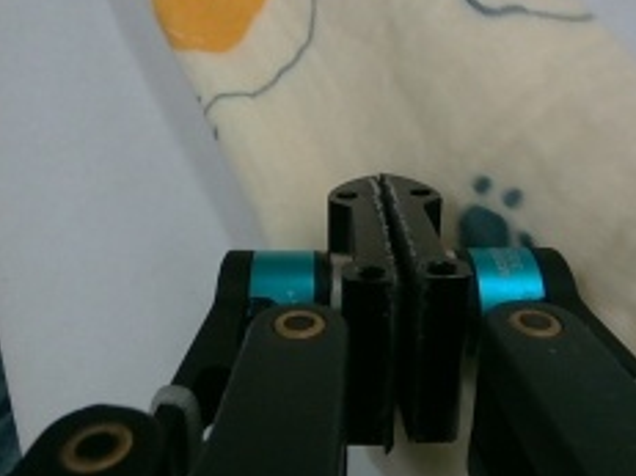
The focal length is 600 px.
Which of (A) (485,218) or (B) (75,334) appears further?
(B) (75,334)

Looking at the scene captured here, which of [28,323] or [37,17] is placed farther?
[37,17]

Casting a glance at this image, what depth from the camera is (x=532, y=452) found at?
60 millimetres

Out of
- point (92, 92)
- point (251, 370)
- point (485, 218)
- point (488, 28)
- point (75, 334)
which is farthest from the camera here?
point (92, 92)

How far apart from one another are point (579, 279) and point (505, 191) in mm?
19

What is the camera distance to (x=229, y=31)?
0.490 feet

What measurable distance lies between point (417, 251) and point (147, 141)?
94mm

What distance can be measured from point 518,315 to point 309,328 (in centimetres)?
2.5

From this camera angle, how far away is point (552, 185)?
0.11 metres

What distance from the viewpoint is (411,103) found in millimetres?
123

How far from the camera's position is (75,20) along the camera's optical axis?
0.18 metres

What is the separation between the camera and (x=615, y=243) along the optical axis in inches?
3.77

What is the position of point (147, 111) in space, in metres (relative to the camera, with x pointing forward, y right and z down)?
(0.154, -0.044, -0.033)

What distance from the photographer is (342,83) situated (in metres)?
0.13

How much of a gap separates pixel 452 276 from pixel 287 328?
0.071 feet

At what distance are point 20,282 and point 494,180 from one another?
120mm

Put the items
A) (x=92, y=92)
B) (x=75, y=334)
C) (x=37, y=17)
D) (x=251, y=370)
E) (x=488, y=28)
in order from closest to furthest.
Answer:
1. (x=251, y=370)
2. (x=488, y=28)
3. (x=75, y=334)
4. (x=92, y=92)
5. (x=37, y=17)

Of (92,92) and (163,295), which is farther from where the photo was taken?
(92,92)

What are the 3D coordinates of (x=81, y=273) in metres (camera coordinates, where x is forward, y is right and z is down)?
(0.145, -0.058, 0.009)

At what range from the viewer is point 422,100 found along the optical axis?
0.12 meters

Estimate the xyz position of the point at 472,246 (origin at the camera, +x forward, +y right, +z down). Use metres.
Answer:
(0.095, 0.024, 0.001)

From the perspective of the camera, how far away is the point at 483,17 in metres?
0.12
